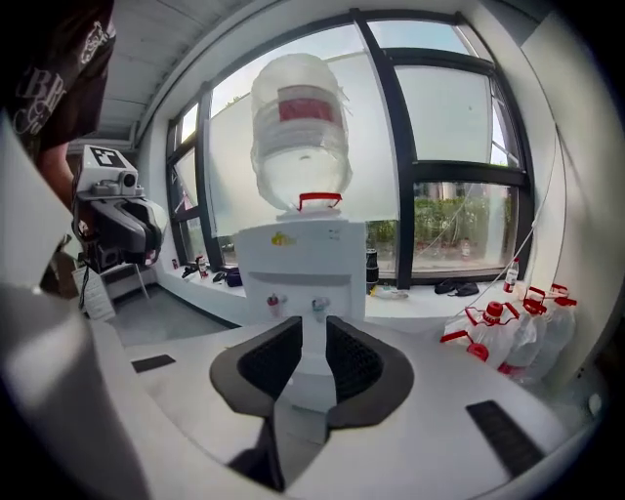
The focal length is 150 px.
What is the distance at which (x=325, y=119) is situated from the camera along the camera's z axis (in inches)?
10.90

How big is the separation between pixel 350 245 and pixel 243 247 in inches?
9.41

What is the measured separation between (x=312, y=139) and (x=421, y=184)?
0.780 metres

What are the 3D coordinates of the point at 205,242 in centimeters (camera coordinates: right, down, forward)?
(-111.8, -3.1, 133.1)

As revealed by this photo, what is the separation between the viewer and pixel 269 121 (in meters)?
0.276

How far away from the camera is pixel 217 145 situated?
1.134m

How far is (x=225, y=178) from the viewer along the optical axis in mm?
1179

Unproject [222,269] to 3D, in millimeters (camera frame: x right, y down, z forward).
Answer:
(-950, 243, 1382)

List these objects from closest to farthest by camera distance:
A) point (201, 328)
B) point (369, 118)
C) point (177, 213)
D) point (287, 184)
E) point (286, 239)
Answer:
point (286, 239) → point (287, 184) → point (369, 118) → point (201, 328) → point (177, 213)

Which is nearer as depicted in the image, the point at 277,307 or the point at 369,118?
the point at 277,307

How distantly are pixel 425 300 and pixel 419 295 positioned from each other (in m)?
0.048

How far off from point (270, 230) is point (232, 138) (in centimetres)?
135.4

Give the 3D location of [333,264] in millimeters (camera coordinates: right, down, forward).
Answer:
(37, 35, 276)

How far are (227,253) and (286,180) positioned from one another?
4.559 feet

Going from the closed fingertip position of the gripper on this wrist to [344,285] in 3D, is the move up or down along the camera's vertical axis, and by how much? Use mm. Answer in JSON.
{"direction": "down", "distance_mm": 27}

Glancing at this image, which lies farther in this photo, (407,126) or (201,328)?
(201,328)

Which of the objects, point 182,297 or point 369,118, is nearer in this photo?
point 369,118

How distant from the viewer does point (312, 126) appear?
10.67 inches

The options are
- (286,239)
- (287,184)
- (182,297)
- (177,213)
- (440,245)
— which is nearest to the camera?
(286,239)

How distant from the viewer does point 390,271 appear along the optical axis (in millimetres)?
866

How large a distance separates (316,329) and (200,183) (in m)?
1.662

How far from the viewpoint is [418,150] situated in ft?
2.085

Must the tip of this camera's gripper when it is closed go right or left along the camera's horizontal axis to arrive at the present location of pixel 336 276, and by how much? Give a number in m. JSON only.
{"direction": "right", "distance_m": 0.051}

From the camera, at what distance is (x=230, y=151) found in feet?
3.580

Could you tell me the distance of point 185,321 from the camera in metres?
1.065

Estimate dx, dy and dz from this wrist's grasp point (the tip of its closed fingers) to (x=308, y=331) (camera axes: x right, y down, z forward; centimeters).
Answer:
(-0.9, 17.6, 25.6)

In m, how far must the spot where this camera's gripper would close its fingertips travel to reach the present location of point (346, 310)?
0.227
